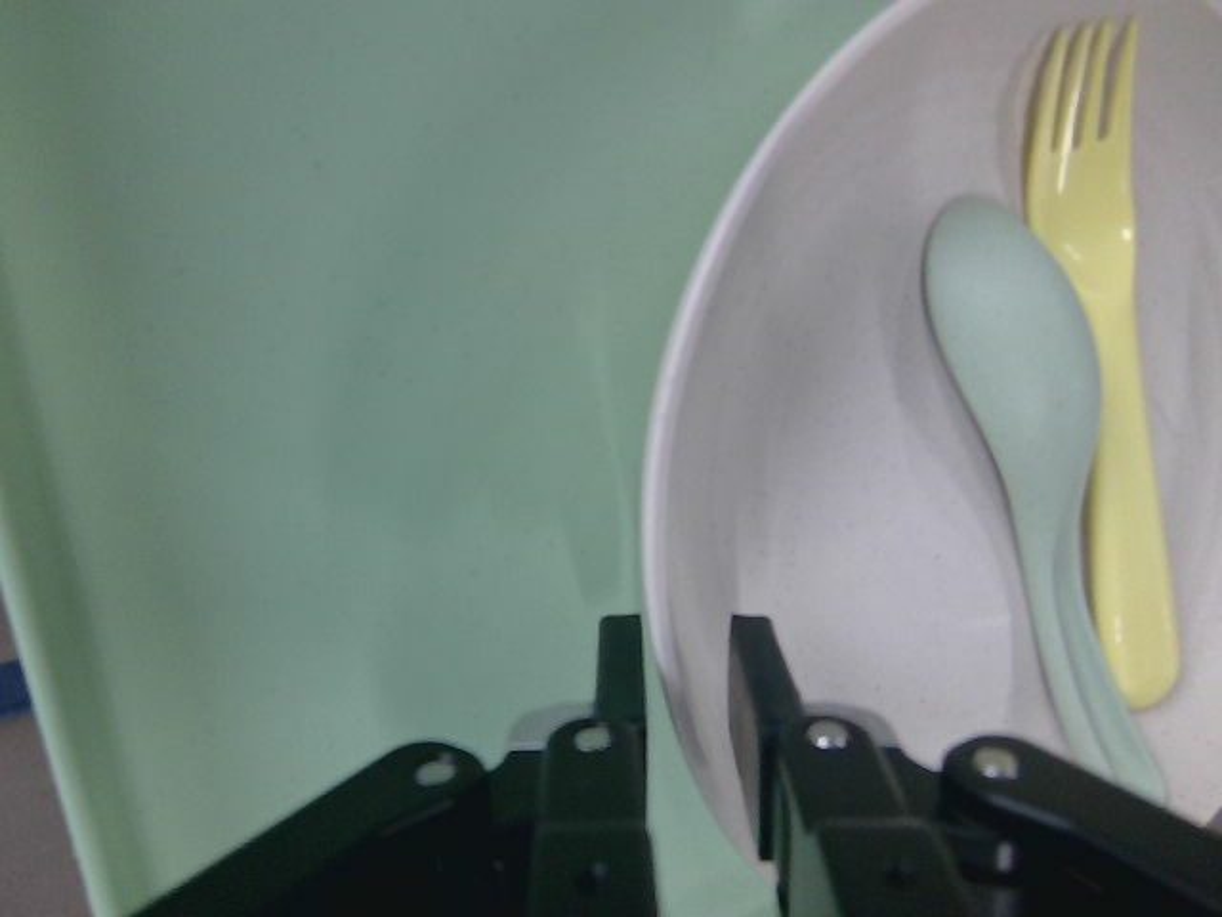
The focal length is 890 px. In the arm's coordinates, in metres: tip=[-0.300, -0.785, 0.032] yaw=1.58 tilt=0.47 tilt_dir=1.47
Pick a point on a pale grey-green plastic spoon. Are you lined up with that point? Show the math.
Pale grey-green plastic spoon: pixel (1012, 329)
Going straight down, the gripper lands at: (690, 672)
Offset right in the picture: about 0.082 m
Offset up in the picture: about 0.054 m
Picture right, in the arm's axes = (cos(yaw), sin(yaw)) = (cos(1.58), sin(1.58)) = (-0.009, 1.000)
Picture up, in the arm's axes = (-sin(yaw), cos(yaw)) = (-1.000, -0.009)
Move = offset right * picture right + offset up * picture up = 0.082 * (-0.009, 1.000) + 0.054 * (-1.000, -0.009) = (-0.055, 0.082) m
New position = tip + move = (-0.300, -0.785) + (-0.055, 0.082) = (-0.355, -0.703) m
Length of the move = sqrt((-0.055)^2 + 0.082^2) = 0.099 m
Lined up (within 0.02 m)? 0.099 >= 0.02, so no
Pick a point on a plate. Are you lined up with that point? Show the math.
Plate: pixel (825, 497)
Going straight down, the gripper lands at: (690, 672)
Offset right in the picture: about 0.044 m
Offset up in the picture: about 0.020 m
Picture right, in the arm's axes = (cos(yaw), sin(yaw)) = (cos(1.58), sin(1.58)) = (-0.009, 1.000)
Picture up, in the arm's axes = (-sin(yaw), cos(yaw)) = (-1.000, -0.009)
Move = offset right * picture right + offset up * picture up = 0.044 * (-0.009, 1.000) + 0.020 * (-1.000, -0.009) = (-0.020, 0.044) m
New position = tip + move = (-0.300, -0.785) + (-0.020, 0.044) = (-0.320, -0.741) m
Length of the move = sqrt((-0.020)^2 + 0.044^2) = 0.048 m
Lined up (within 0.02 m)? 0.048 >= 0.02, so no
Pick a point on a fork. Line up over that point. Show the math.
Fork: pixel (1079, 142)
Going straight down, the gripper lands at: (690, 672)
Offset right in the picture: about 0.103 m
Offset up in the picture: about 0.092 m
Picture right, in the arm's axes = (cos(yaw), sin(yaw)) = (cos(1.58), sin(1.58)) = (-0.009, 1.000)
Picture up, in the arm's axes = (-sin(yaw), cos(yaw)) = (-1.000, -0.009)
Move = offset right * picture right + offset up * picture up = 0.103 * (-0.009, 1.000) + 0.092 * (-1.000, -0.009) = (-0.093, 0.102) m
New position = tip + move = (-0.300, -0.785) + (-0.093, 0.102) = (-0.393, -0.683) m
Length of the move = sqrt((-0.093)^2 + 0.102^2) = 0.138 m
Lined up to begin with (within 0.02 m)? 0.138 >= 0.02, so no
